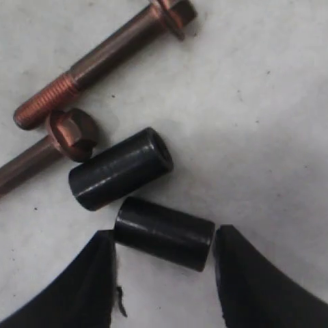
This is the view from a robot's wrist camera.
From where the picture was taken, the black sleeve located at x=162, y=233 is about 119 mm away.
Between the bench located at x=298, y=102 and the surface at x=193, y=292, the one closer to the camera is the bench located at x=298, y=102.
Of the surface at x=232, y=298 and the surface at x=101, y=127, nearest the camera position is the surface at x=232, y=298.
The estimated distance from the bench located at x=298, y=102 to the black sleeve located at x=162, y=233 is 65 mm.
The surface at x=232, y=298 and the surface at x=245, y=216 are 42 mm apart.
